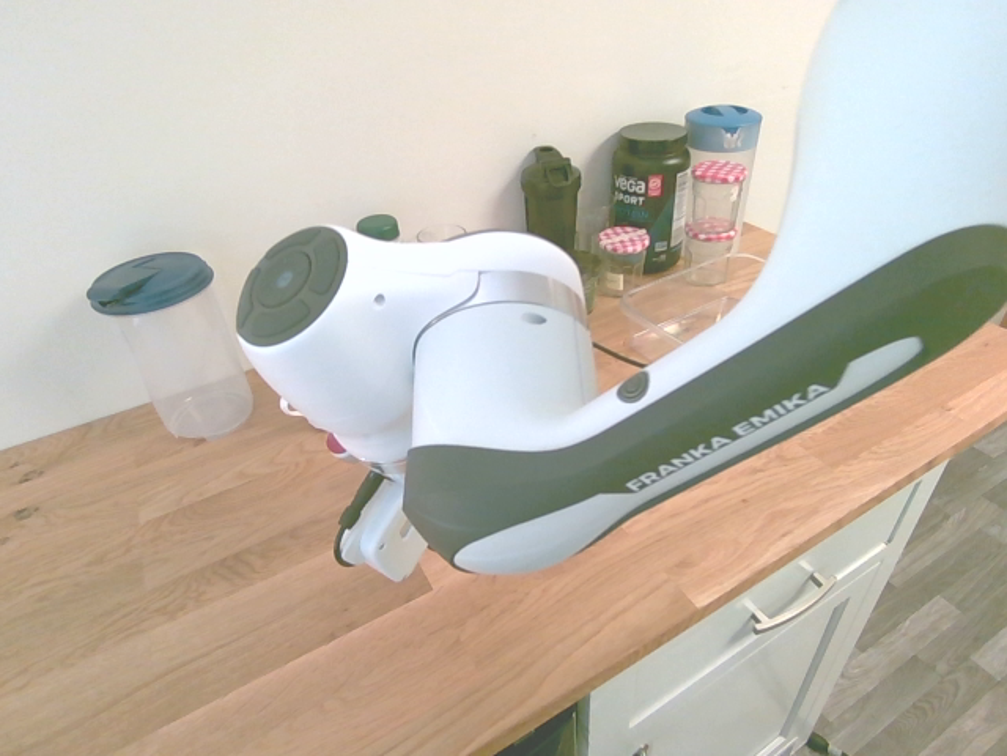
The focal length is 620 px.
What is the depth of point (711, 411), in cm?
21.3
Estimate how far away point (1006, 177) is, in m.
0.176
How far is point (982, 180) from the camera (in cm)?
17.5
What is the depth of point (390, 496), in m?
0.424
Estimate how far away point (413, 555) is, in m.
0.462
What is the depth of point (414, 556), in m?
0.464
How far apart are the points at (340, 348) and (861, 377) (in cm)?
21.2
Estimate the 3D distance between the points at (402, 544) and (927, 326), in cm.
34.9
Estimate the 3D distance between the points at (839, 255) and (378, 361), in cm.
20.5
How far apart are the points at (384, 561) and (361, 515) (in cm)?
4.2
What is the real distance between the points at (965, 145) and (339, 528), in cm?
36.6
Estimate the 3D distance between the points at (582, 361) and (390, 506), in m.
0.193
